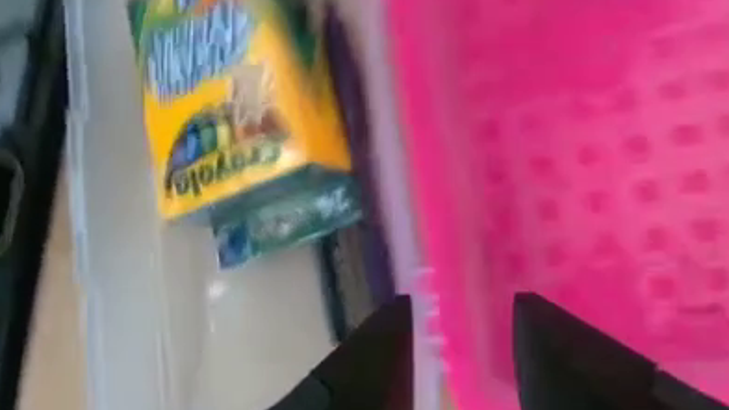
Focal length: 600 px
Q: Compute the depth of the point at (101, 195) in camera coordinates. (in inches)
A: 11.1
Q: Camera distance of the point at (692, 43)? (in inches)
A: 8.2
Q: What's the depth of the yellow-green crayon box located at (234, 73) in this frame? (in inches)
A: 8.7
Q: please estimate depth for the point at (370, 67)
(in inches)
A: 9.6
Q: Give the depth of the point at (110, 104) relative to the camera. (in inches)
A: 11.4
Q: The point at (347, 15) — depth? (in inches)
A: 10.0
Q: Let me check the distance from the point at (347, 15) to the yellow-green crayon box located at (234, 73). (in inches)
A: 2.4
